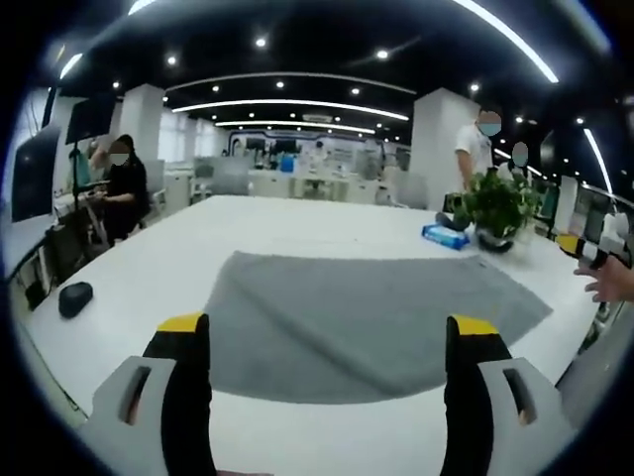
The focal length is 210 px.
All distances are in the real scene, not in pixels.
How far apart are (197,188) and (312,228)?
2.108 metres

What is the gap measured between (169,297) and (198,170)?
247.0 centimetres

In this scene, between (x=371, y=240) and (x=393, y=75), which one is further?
(x=393, y=75)

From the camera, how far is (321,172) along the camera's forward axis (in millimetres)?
3366

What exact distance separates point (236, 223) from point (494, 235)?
884 mm

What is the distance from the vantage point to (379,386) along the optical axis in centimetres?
17.6

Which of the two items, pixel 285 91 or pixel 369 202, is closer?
pixel 369 202

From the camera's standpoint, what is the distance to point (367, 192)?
9.328 feet

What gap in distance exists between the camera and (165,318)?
21.9 cm

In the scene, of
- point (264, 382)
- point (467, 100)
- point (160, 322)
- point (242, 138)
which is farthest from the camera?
point (242, 138)

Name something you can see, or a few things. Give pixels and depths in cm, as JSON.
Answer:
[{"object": "white table", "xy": [178, 258], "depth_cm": 38.7}]

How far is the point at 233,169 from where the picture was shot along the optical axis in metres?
2.215

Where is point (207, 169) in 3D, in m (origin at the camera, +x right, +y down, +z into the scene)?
(-1.418, -0.731, 2.177)

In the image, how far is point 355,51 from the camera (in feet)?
7.670

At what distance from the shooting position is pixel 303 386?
6.85 inches

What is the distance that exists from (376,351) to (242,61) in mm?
4062

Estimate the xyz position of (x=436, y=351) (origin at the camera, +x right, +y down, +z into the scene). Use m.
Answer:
(0.148, 0.162, 0.218)

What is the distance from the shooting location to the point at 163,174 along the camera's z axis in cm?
167.0
